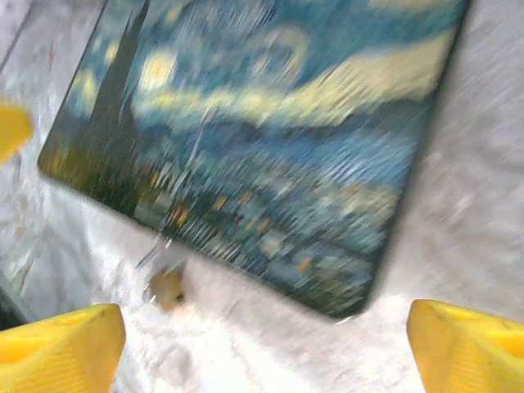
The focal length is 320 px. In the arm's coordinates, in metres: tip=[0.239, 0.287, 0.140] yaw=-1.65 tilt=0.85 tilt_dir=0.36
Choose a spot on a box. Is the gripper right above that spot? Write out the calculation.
Box: at (262, 139)
Spot straight below the gripper: (305, 311)
Error right in the picture ≈ -0.016 m
Error up in the picture ≈ 0.075 m
Picture right, in the arm's axes = (cos(yaw), sin(yaw)) = (cos(-1.65), sin(-1.65)) = (-0.079, -0.997)
Picture up, in the arm's axes = (-sin(yaw), cos(yaw)) = (0.997, -0.079)
Move = error right * picture right + error up * picture up = -0.016 * (-0.079, -0.997) + 0.075 * (0.997, -0.079) = (0.076, 0.010) m
New position = tip + move = (0.239, 0.287) + (0.076, 0.010) = (0.315, 0.297) m
Length of the move = sqrt(0.076^2 + 0.010^2) = 0.077 m
Lined up (within 0.02 m)? 0.077 >= 0.02, so no
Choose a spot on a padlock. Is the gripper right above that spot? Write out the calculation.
Padlock: at (168, 287)
Spot straight below the gripper: (305, 311)
Error right in the picture ≈ -0.139 m
Error up in the picture ≈ 0.012 m
Picture right, in the arm's axes = (cos(yaw), sin(yaw)) = (cos(-1.65), sin(-1.65)) = (-0.079, -0.997)
Picture up, in the arm's axes = (-sin(yaw), cos(yaw)) = (0.997, -0.079)
Move = error right * picture right + error up * picture up = -0.139 * (-0.079, -0.997) + 0.012 * (0.997, -0.079) = (0.023, 0.138) m
New position = tip + move = (0.239, 0.287) + (0.023, 0.138) = (0.262, 0.425) m
Length of the move = sqrt(0.023^2 + 0.138^2) = 0.140 m
Lined up (within 0.02 m)? 0.140 >= 0.02, so no
